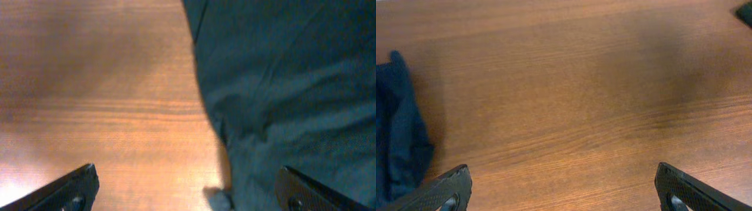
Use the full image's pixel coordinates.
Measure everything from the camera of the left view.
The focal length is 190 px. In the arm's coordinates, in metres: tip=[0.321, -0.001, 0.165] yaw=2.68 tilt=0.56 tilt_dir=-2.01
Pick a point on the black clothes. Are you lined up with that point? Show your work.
Black clothes: pixel (254, 170)
Spot straight below the gripper: (188, 145)
Offset right in the image ≈ 0.088 m
Offset up in the image ≈ -0.031 m
Image right, in the arm's axes = (cos(yaw), sin(yaw)) = (cos(2.68), sin(2.68)) = (-0.895, 0.445)
Image up, in the arm's axes = (-sin(yaw), cos(yaw)) = (-0.445, -0.895)
Move = offset right · image right + offset up · image up = 0.088 · (-0.895, 0.445) + (-0.031) · (-0.445, -0.895) = (-0.065, 0.067) m
Target = tip + move = (0.321, -0.001) + (-0.065, 0.067) = (0.256, 0.066) m
Length of the move = √((-0.065)² + 0.067²) = 0.093 m
Lined up (within 0.02 m)? 0.093 ≥ 0.02, so no
